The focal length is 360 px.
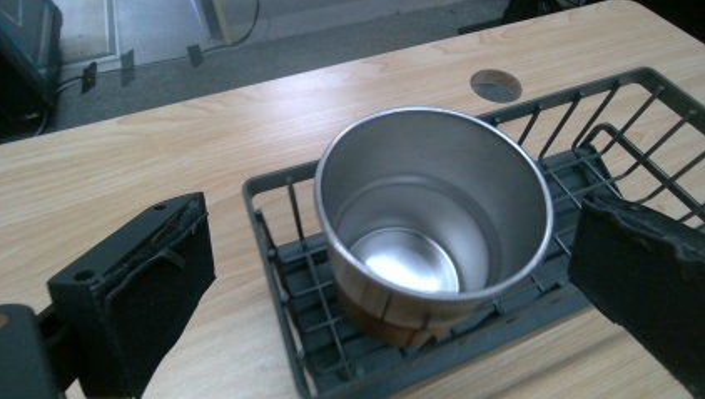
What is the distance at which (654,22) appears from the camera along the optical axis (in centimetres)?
41.6

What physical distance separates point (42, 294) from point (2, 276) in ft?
0.11

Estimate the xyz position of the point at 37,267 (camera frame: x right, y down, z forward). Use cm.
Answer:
(-21.4, 4.7, 24.4)

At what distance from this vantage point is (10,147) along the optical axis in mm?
304

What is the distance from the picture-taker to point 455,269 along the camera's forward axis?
0.613 ft

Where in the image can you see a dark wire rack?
(633,107)

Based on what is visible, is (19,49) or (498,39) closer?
(498,39)

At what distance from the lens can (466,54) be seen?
0.38 meters

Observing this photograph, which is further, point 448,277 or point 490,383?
point 490,383

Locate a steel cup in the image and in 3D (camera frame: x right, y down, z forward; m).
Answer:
(433, 224), at (0.042, 0.013, 0.190)

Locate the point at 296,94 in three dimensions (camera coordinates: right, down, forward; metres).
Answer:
(-0.053, -0.100, 0.344)

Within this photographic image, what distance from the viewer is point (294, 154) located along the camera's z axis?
0.991 ft

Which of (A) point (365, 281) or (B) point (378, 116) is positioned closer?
(A) point (365, 281)

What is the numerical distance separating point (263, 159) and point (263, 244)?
0.17m

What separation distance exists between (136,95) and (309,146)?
130.2cm

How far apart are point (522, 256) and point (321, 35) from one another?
1.58 metres

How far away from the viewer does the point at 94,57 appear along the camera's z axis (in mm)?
1442

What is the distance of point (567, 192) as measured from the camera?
0.23 meters

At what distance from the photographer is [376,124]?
0.474 feet
